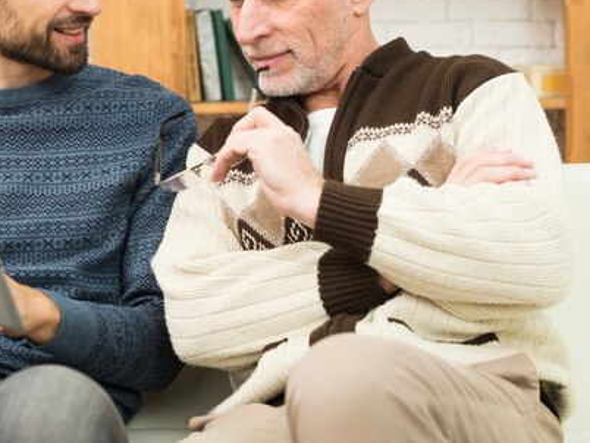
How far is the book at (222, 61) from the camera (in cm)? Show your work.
Edge pixels: (218, 10), (229, 100)
Physical size ≈ 25.8 cm
Size in the image = √((229 - 218)² + (100 - 10)²) = 91 px
Focal length ≈ 1110 px
Distance from the camera = focal length · physical size / size in the image = 1110 · 25.8 / 91 = 314.7 cm
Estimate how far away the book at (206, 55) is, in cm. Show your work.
Edge pixels: (202, 10), (213, 101)
Physical size ≈ 26.0 cm
Size in the image = √((213 - 202)² + (101 - 10)²) = 92 px
Distance from the camera = focal length · physical size / size in the image = 1110 · 26.0 / 92 = 313.7 cm
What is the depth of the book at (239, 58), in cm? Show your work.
Edge pixels: (228, 18), (250, 99)
Physical size ≈ 24.4 cm
Size in the image = √((250 - 228)² + (99 - 18)²) = 84 px
Distance from the camera = focal length · physical size / size in the image = 1110 · 24.4 / 84 = 322.4 cm
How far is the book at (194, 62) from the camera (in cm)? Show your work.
Edge pixels: (187, 10), (196, 103)
Physical size ≈ 26.1 cm
Size in the image = √((196 - 187)² + (103 - 10)²) = 93 px
Distance from the camera = focal length · physical size / size in the image = 1110 · 26.1 / 93 = 311.5 cm
